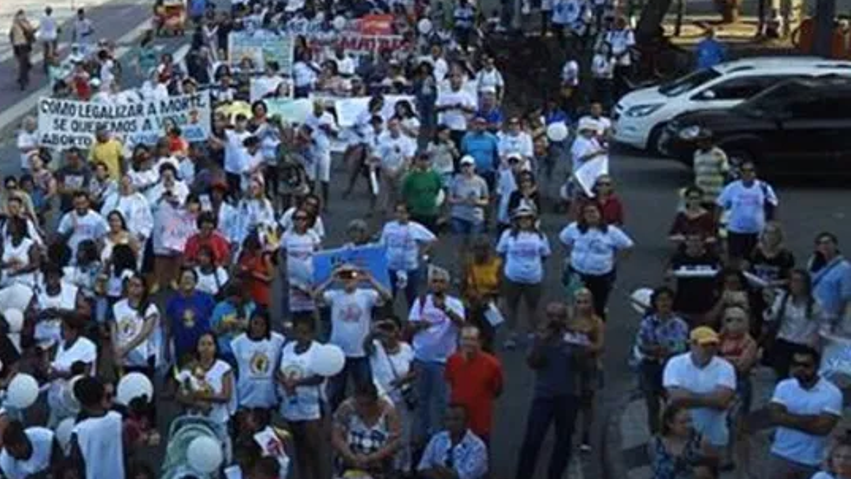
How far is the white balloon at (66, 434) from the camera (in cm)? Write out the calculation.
Endpoints: (71, 417), (62, 450)
True span ≈ 20.2 cm
Span in pixels = sqrt((71 - 62)^2 + (450 - 417)^2) = 34 px
Focal length ≈ 1860 px
Distance from the camera = focal length * true span / span in pixels = 1860 * 20.2 / 34 = 1105.1 cm
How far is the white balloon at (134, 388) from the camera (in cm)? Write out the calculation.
Endpoints: (115, 388), (153, 388)
True span ≈ 23.7 cm
Span in pixels = 153 - 115 = 38 px
Distance from the camera = focal length * true span / span in pixels = 1860 * 23.7 / 38 = 1160.1 cm
